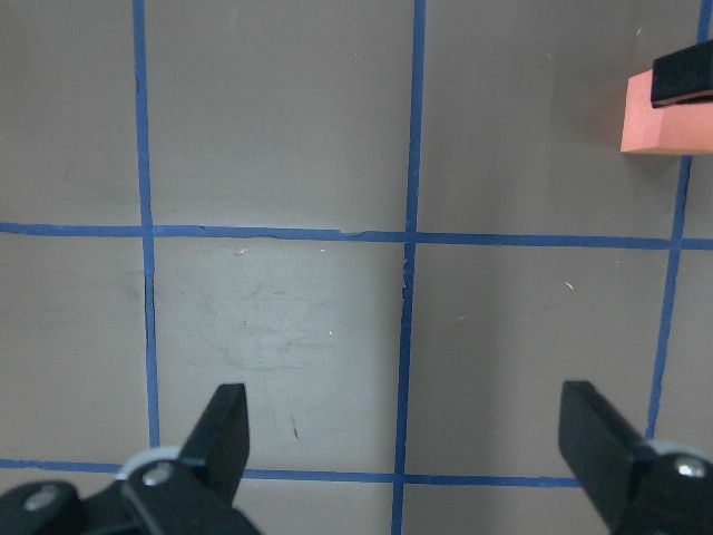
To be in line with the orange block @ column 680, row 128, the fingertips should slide 0.222 metres right.
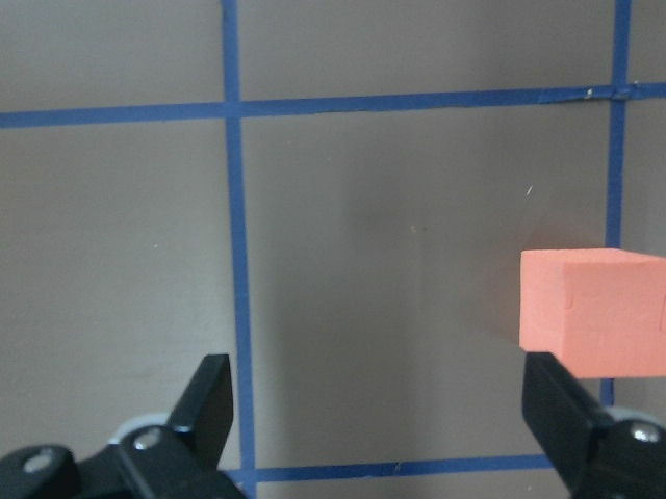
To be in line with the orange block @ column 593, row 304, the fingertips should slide 0.120 metres right.
